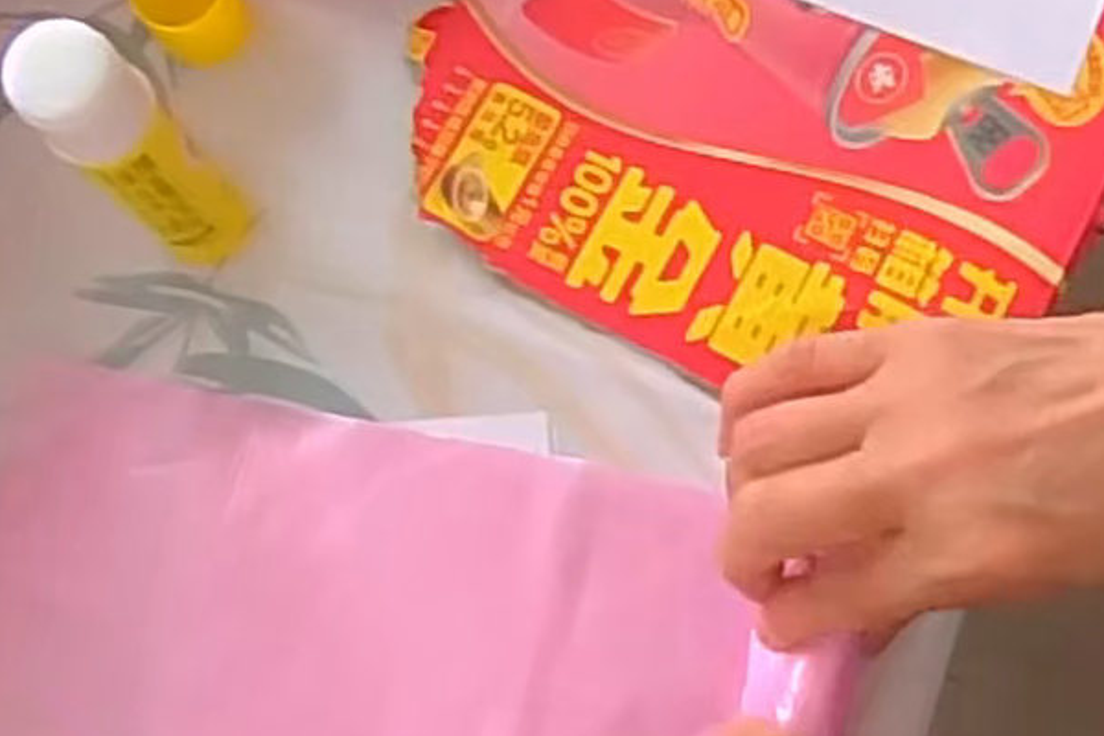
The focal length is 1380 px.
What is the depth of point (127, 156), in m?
0.362
